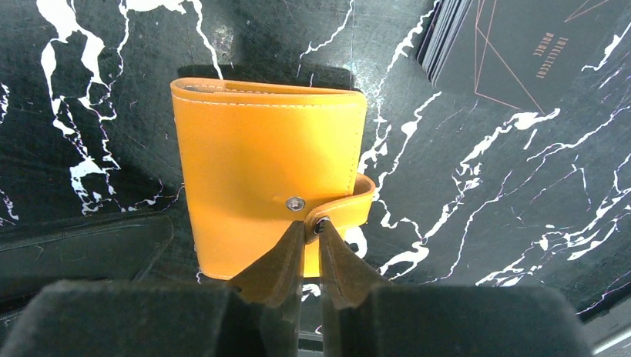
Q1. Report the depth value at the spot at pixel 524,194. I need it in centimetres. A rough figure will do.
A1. Along the camera's viewing axis, the spot at pixel 524,194 is 19 cm out.

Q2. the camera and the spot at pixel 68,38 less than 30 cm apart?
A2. Yes.

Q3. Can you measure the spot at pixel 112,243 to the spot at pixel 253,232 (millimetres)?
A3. The spot at pixel 112,243 and the spot at pixel 253,232 are 57 mm apart.

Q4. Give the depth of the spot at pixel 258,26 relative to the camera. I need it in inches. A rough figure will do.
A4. The range from the camera to the spot at pixel 258,26 is 5 in.

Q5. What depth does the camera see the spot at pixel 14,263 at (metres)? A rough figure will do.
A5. The spot at pixel 14,263 sits 0.11 m from the camera.

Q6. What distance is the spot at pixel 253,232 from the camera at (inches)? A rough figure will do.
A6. The depth of the spot at pixel 253,232 is 6 in.

